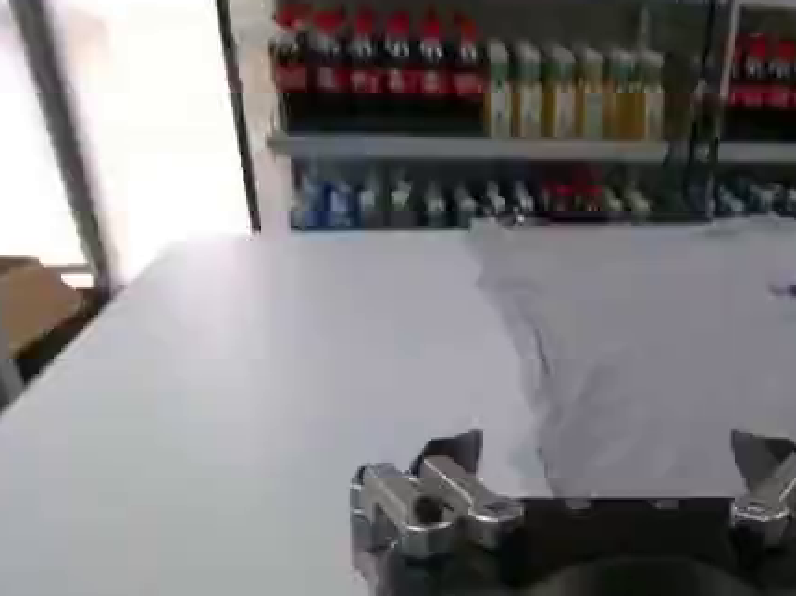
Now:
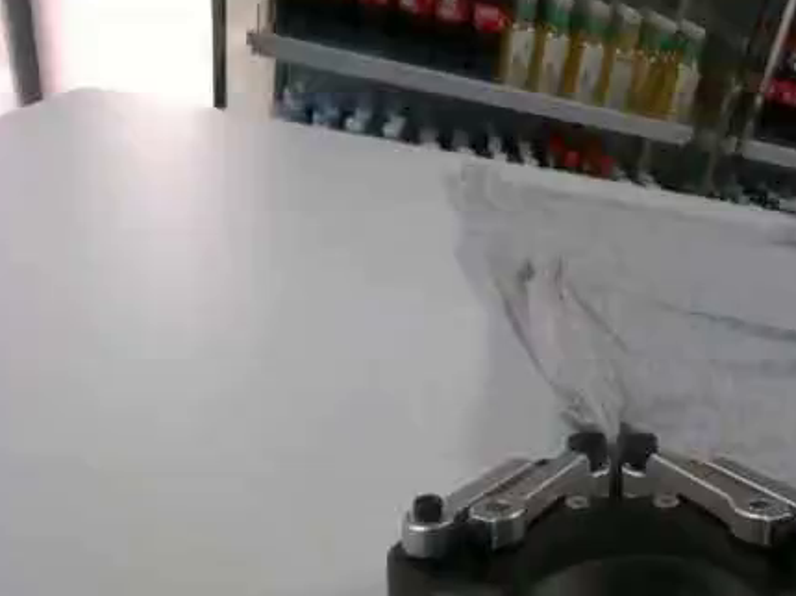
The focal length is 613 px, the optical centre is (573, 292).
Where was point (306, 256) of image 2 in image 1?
[359, 338]
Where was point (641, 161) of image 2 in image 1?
[627, 181]
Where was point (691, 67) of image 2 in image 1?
[655, 91]
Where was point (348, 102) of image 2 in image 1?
[359, 178]
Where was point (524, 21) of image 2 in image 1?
[499, 81]
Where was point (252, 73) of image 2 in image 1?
[274, 171]
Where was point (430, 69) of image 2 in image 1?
[425, 139]
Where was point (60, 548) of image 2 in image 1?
[273, 523]
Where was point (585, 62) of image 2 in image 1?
[560, 105]
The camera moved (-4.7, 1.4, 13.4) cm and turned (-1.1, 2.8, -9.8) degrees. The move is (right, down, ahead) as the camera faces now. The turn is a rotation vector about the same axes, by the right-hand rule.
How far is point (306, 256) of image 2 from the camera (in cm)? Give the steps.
In image 1: (359, 338)
Lens distortion: small
With the camera's turn undone = (359, 338) rotated by (1.1, -2.8, 9.8) degrees = (321, 287)
Disparity in y = 287 - 256 = 31 px
Pixels from centre = 287 - 292 = -5 px
Depth = (focal length * move down - pixels from centre * move ahead) / disparity = (613 * 1.4 - (-5) * 13.4) / 31 = (858.2 - (-67)) / 31 = 925.2 / 31 = 29.8 cm
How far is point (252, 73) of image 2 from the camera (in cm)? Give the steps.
In image 1: (274, 171)
Lens distortion: small
With the camera's turn undone = (274, 171) rotated by (1.1, -2.8, 9.8) degrees = (262, 102)
Disparity in y = 102 - 73 = 29 px
Pixels from centre = 102 - 292 = -190 px
Depth = (focal length * move down - pixels from centre * move ahead) / disparity = (613 * 1.4 - (-190) * 13.4) / 29 = (858.2 - (-2546)) / 29 = 3404.2 / 29 = 117.4 cm
